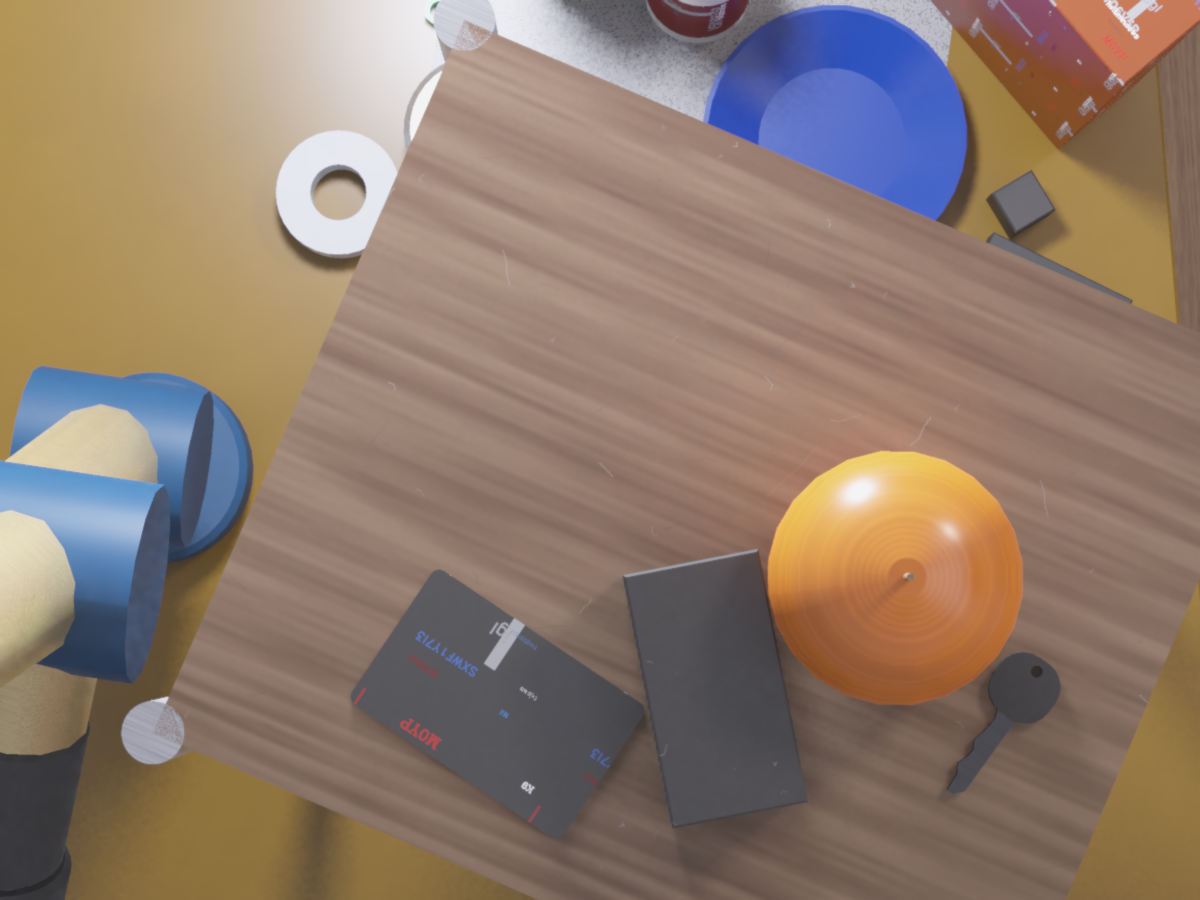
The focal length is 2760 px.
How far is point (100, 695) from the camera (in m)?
1.560
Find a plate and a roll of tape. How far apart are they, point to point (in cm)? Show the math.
Plate: at (848, 103), depth ≈ 157.3 cm
Roll of tape: at (306, 178), depth ≈ 155.6 cm
Gap in the image plane ≈ 31.0 cm
Depth gap = 157.3 - 155.6 = 1.7 cm
Distance = √(gap in the image plane² + depth gap²) = √(31.0² + 1.7²) = 31.0 cm
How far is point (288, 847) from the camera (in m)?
1.555
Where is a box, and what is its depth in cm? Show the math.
Position in the image: (715, 688)
Opposite edges: (690, 562), (739, 815)
Size in the image = √((739 - 690)² + (815 - 562)²) = 258 px
Real size ≈ 8.3 cm
Distance from the camera = focal length × real size / size in the image = 2760 × 8.3 / 258 = 88.8 cm
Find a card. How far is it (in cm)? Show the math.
Position in the image: (497, 703)
Opposite edges: (392, 633), (603, 774)
Size in the image = √((603 - 392)² + (774 - 633)²) = 254 px
Real size ≈ 8.6 cm
Distance from the camera = focal length × real size / size in the image = 2760 × 8.6 / 254 = 93.4 cm
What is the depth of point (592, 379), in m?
0.937
